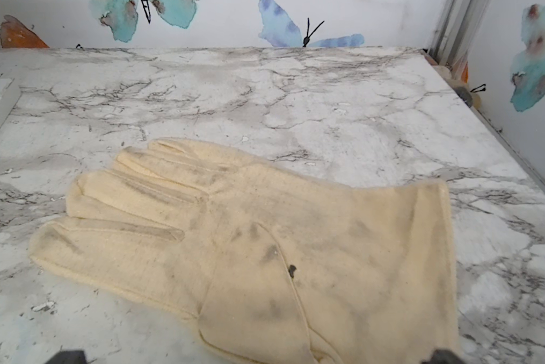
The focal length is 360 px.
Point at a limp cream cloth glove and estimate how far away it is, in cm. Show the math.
Pixel: (256, 261)
Edges: (33, 236), (456, 305)
Size in pixels = √((456 − 33)² + (305 − 236)²) = 429 px
Real size ≈ 23.6 cm
Depth = focal length × real size / size in pixels = 360 × 23.6 / 429 = 19.8 cm
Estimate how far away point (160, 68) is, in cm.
39.4
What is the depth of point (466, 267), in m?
0.219
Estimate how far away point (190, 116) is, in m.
0.327
